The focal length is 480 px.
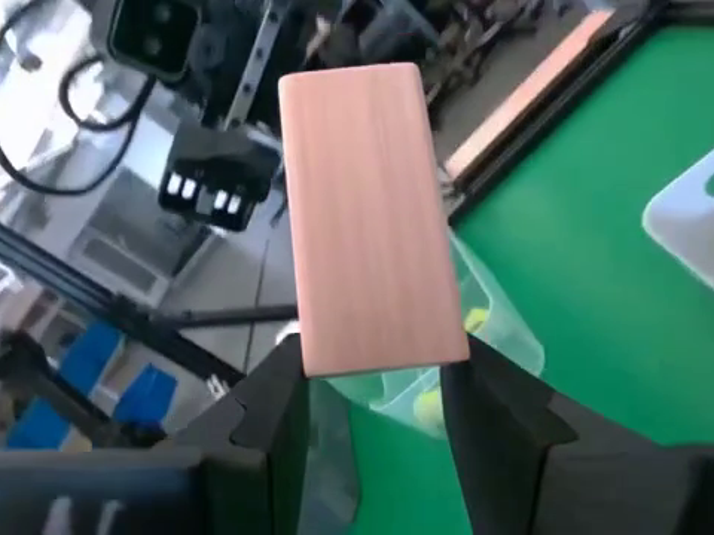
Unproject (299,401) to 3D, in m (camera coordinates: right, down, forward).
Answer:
(-0.010, 0.024, 0.085)

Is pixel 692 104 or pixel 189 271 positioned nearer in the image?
pixel 692 104

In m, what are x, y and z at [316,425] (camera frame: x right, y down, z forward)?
(-0.042, 0.161, 0.487)

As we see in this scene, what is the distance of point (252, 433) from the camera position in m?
0.062

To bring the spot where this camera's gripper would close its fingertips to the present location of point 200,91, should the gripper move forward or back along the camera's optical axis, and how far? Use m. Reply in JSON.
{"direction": "forward", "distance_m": 0.159}

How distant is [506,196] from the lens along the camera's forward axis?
603mm

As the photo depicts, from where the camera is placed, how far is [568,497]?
5.8 cm

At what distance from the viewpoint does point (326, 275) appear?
0.089 meters

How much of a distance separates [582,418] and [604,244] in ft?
1.368

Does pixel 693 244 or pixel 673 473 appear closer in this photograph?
pixel 673 473

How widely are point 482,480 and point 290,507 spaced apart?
0.034 metres

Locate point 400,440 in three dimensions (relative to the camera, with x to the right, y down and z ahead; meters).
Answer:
(0.043, 0.172, 0.481)

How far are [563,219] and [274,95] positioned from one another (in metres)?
0.347

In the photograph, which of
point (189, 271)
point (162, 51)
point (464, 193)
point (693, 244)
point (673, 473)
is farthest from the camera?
point (189, 271)

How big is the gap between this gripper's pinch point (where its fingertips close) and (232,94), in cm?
21.1

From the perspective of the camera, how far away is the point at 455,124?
120.20 inches

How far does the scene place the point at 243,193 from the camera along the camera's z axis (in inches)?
10.97

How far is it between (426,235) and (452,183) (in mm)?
607

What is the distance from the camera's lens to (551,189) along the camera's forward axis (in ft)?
1.795

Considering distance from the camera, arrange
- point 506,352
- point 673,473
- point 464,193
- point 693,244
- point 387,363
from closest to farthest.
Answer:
point 673,473
point 387,363
point 693,244
point 506,352
point 464,193

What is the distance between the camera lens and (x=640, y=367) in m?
0.346

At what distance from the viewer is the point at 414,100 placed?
0.094 metres

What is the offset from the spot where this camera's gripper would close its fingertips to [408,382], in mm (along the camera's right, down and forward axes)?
(47, 93, 365)

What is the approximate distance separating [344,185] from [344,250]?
0.043 feet

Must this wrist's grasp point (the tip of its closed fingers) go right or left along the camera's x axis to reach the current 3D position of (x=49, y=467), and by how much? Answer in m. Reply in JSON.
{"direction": "left", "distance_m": 0.025}

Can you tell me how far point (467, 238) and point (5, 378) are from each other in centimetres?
60.3
